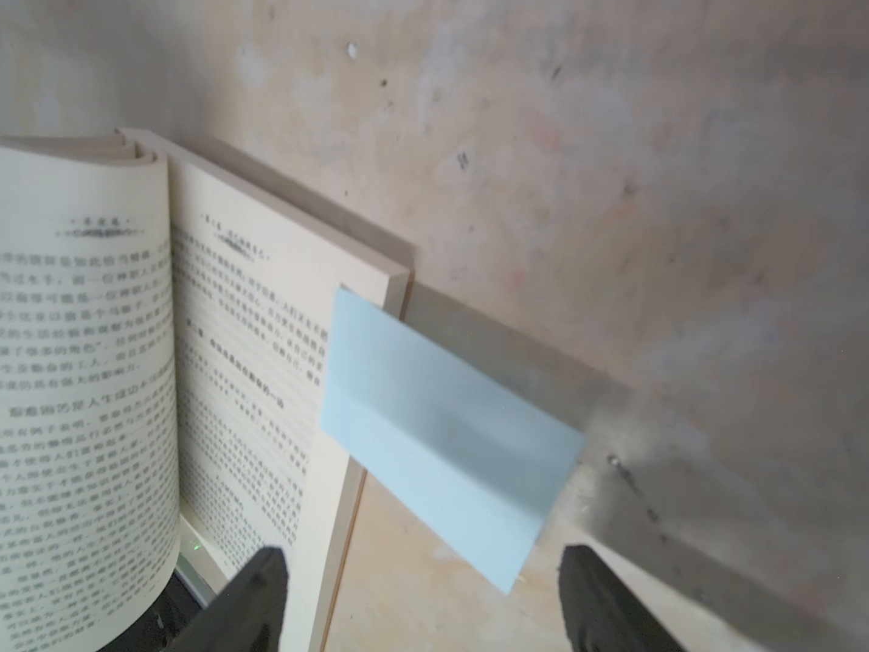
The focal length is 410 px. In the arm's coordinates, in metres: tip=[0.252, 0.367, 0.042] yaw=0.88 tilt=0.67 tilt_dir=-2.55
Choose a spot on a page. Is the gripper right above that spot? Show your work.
Page: at (12, 444)
Going straight down, the gripper lands at: (490, 495)
Offset right in the picture ≈ -0.151 m
Offset up in the picture ≈ -0.008 m, after correcting for the viewing angle (in raw pixels, the point is above the landing spot)
Picture right, in the arm's axes = (cos(yaw), sin(yaw)) = (cos(0.88), sin(0.88)) = (0.637, 0.771)
Picture up, in the arm's axes = (-sin(yaw), cos(yaw)) = (-0.771, 0.637)
Move = offset right × picture right + offset up × picture up = -0.151 × (0.637, 0.771) + (-0.008) × (-0.771, 0.637) = (-0.090, -0.122) m
Target = tip + move = (0.252, 0.367) + (-0.090, -0.122) = (0.162, 0.245) m
Distance to move = √((-0.090)² + (-0.122)²) = 0.152 m
Lined up (within 0.02 m)? 0.152 ≥ 0.02, so no
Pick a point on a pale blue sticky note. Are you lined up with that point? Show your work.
Pale blue sticky note: at (466, 452)
Going straight down, the gripper lands at: (490, 495)
Offset right in the picture ≈ -0.007 m
Offset up in the picture ≈ 0.010 m
Picture right, in the arm's axes = (cos(yaw), sin(yaw)) = (cos(0.88), sin(0.88)) = (0.637, 0.771)
Picture up, in the arm's axes = (-sin(yaw), cos(yaw)) = (-0.771, 0.637)
Move = offset right × picture right + offset up × picture up = -0.007 × (0.637, 0.771) + 0.010 × (-0.771, 0.637) = (-0.012, 0.001) m
Target = tip + move = (0.252, 0.367) + (-0.012, 0.001) = (0.240, 0.368) m
Distance to move = √((-0.012)² + 0.001²) = 0.012 m
Lined up (within 0.02 m)? 0.012 < 0.02, so yes
